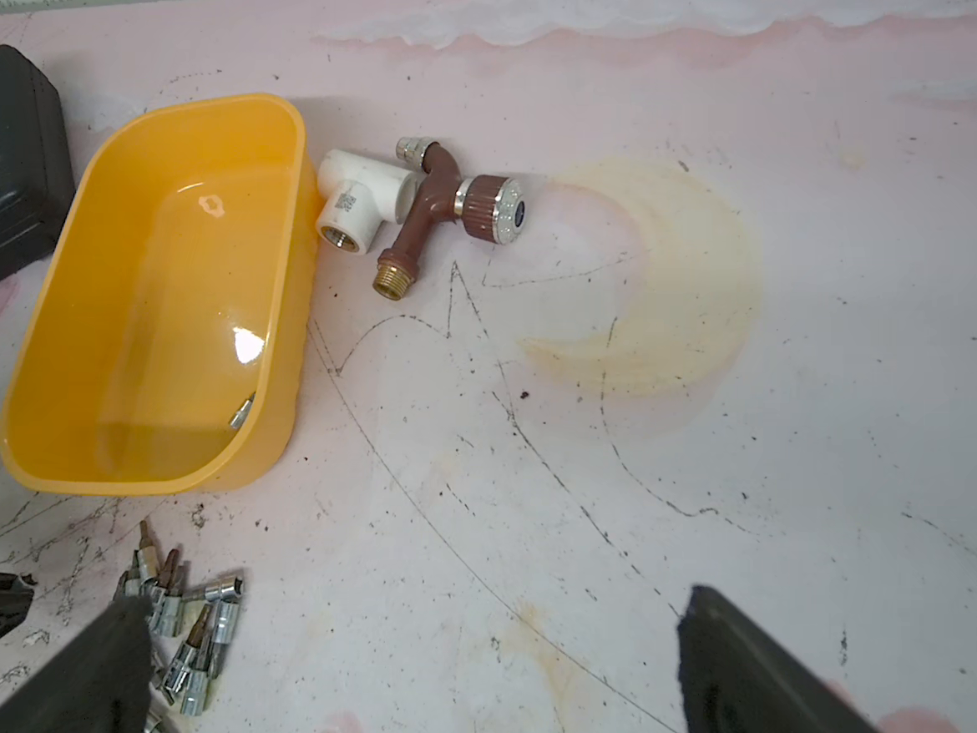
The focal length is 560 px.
The shallow yellow plastic storage box near (174, 303): nearer than 0.17 m to the end effector's fingertips?
=> No
Determine whether the white pipe fitting near (368, 189) is positioned to the right of the gripper in the frame.
=> No
What's the along-axis gap between the gripper tips and the white pipe fitting near (368, 189), in m?
=> 0.293
